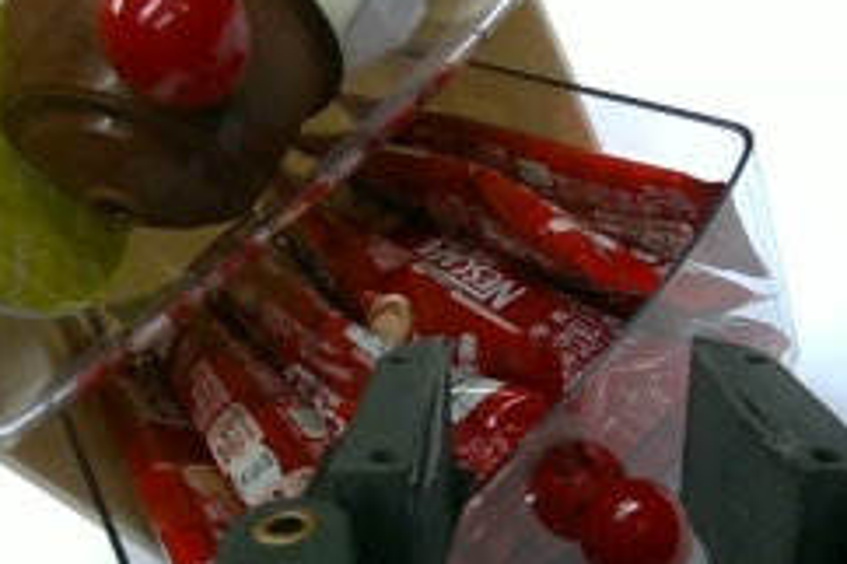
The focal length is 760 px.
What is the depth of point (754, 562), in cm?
7.9
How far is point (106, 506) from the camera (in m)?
0.136
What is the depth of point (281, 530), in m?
0.071
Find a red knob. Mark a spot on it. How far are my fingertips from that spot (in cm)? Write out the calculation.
Where the fingertips would meet: at (575, 397), depth ≈ 11.4 cm
Red knob: at (173, 22), depth ≈ 8.8 cm
Forward = object depth - fingertip depth = 8.8 - 11.4 = -2.6 cm
Right of the fingertips ≈ -4.9 cm
Down from the fingertips ≈ -4.5 cm
Straight-line distance = sqrt(forward^2 + right^2 + down^2) = sqrt((-2.6)^2 + (-4.9)^2 + (-4.5)^2) = 7.1 cm
